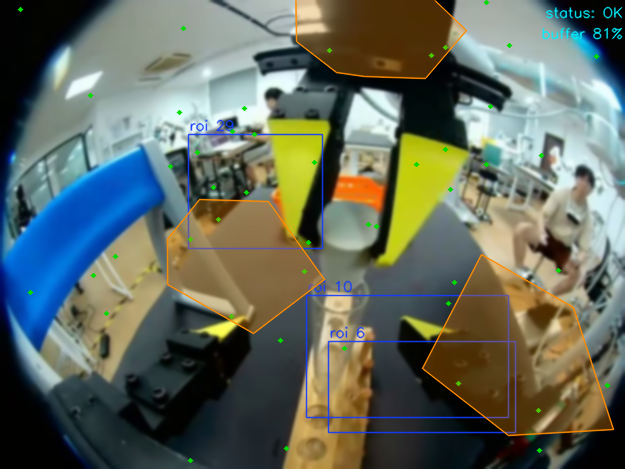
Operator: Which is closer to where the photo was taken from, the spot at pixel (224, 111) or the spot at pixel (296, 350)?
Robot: Of the spot at pixel (224, 111) and the spot at pixel (296, 350), the shallower in depth is the spot at pixel (296, 350).
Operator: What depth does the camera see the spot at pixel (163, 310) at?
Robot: From the lens, the spot at pixel (163, 310) is about 28 centimetres away.
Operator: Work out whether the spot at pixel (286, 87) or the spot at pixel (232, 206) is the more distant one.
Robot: When the spot at pixel (286, 87) and the spot at pixel (232, 206) are compared by camera distance, the farther is the spot at pixel (286, 87).
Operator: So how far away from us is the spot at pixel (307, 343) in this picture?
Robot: Measured from the camera, the spot at pixel (307, 343) is 26 centimetres away.
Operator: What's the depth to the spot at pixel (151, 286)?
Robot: The depth of the spot at pixel (151, 286) is 129 centimetres.
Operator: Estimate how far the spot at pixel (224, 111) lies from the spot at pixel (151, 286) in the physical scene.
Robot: The distance separating the spot at pixel (151, 286) and the spot at pixel (224, 111) is roughly 544 centimetres.
